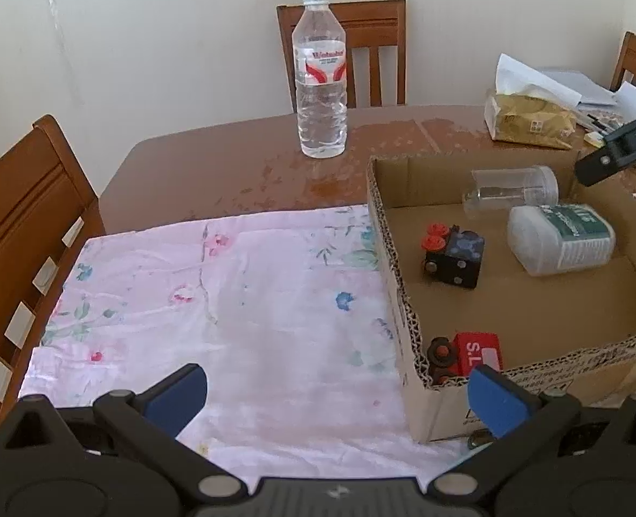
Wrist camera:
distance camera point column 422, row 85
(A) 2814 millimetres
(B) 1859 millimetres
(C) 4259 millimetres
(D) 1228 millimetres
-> D
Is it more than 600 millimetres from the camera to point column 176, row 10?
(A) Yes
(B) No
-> A
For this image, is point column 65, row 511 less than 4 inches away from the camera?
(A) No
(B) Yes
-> B
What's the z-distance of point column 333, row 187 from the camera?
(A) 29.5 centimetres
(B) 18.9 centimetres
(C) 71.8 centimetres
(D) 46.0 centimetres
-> D
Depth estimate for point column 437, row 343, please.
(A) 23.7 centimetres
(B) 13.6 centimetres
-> A
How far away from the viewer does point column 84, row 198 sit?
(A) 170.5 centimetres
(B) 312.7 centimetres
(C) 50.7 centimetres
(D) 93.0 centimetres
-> C
